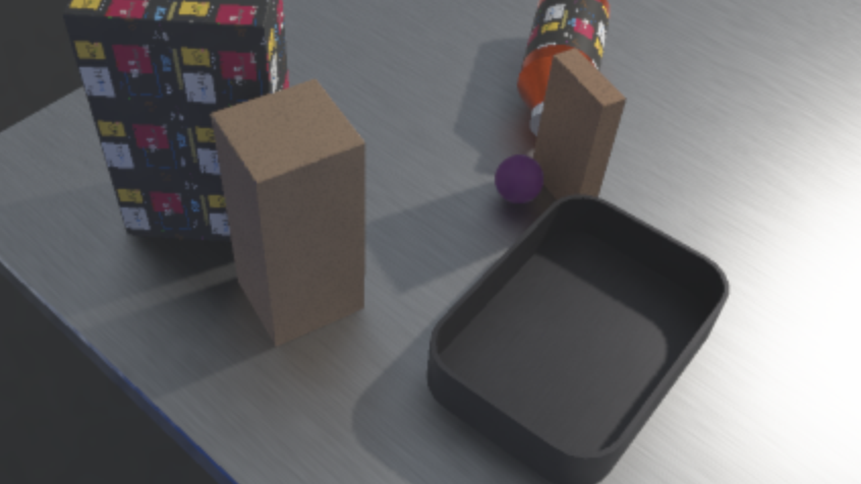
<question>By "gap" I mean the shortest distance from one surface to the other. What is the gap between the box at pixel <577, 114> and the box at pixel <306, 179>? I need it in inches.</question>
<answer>7.5 inches.</answer>
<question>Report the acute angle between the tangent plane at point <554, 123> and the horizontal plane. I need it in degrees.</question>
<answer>90 deg.</answer>
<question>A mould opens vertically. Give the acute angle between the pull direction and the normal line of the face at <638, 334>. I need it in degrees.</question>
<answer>0 deg.</answer>
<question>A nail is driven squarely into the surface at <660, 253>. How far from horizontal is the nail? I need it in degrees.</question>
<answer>0 deg.</answer>
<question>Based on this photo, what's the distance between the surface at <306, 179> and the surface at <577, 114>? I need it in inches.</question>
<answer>9.5 inches.</answer>
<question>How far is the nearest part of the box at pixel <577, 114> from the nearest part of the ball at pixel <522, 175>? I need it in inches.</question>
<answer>0.3 inches.</answer>
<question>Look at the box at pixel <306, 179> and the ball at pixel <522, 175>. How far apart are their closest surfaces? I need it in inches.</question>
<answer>5.7 inches.</answer>
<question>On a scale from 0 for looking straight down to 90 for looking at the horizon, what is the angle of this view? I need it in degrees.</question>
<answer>40 deg.</answer>
